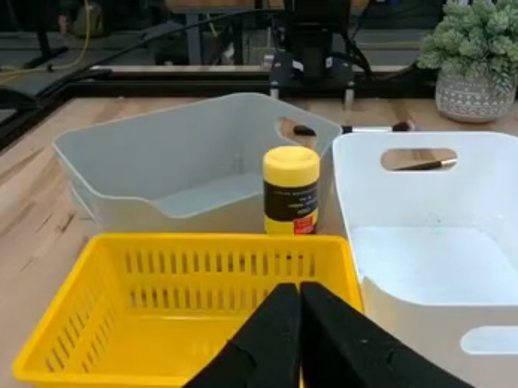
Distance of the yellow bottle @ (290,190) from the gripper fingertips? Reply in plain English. Measured from the fingertips, the yellow bottle @ (290,190) is 17.8 cm away.
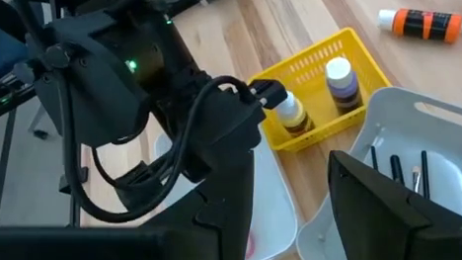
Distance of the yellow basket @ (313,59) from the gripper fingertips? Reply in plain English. Measured from the fingertips, the yellow basket @ (313,59) is 34.1 cm away.
